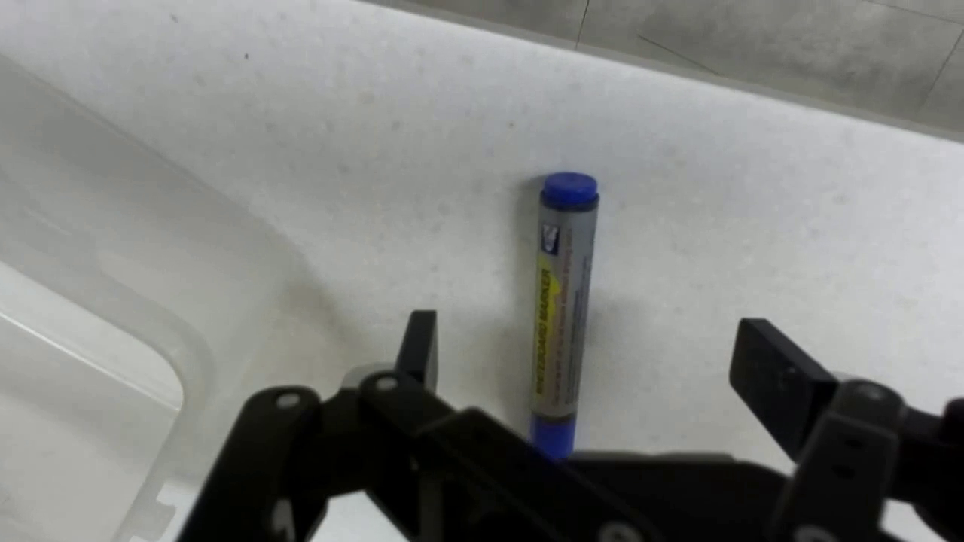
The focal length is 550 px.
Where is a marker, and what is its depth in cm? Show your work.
Location: (570, 190)
Edges: (535, 312), (585, 317)
Size in the image = √((585 - 535)² + (317 - 312)²) = 50 px
Actual size ≈ 1.7 cm
Distance from the camera = focal length × actual size / size in the image = 550 × 1.7 / 50 = 18.7 cm
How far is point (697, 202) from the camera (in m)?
0.18
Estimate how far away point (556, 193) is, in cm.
17.2
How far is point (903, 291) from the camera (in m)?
0.19
